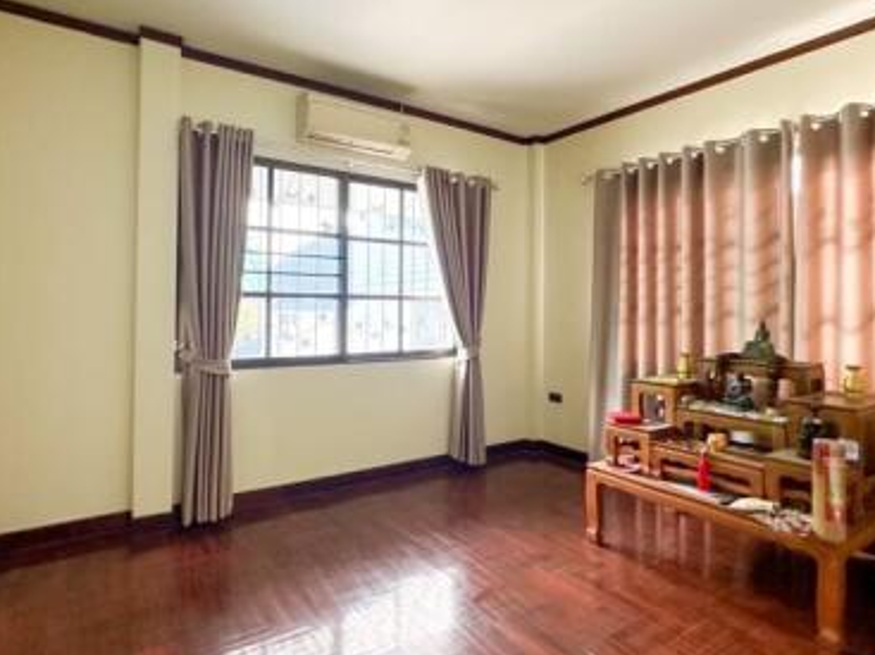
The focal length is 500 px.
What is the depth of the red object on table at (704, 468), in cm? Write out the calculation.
Edge pixels: (703, 449), (703, 491)
Physical span ≈ 19.3 cm
Span in pixels = 491 − 449 = 42 px
Depth = focal length × physical span / span in pixels = 500 × 19.3 / 42 = 229.8 cm
